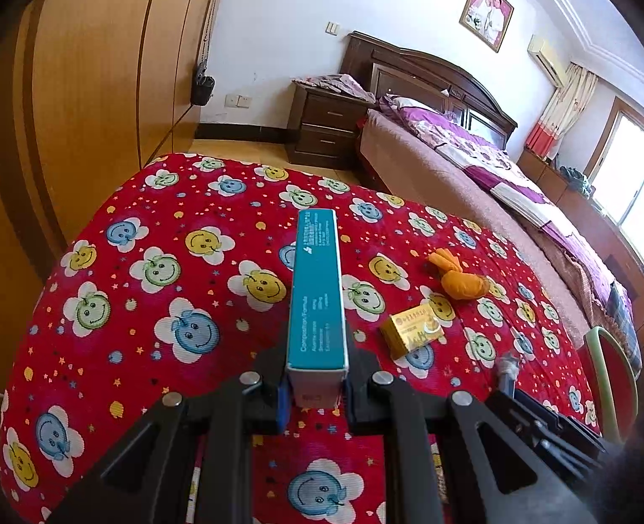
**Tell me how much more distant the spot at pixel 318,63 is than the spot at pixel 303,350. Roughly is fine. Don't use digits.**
One hundred thirty centimetres

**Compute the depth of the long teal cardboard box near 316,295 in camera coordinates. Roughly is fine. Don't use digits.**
Nine centimetres

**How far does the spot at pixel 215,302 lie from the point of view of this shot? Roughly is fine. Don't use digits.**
Fifteen centimetres

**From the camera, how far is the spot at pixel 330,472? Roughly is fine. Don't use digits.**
Ten centimetres

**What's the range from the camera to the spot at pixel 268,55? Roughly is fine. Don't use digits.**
One hundred twenty-six centimetres

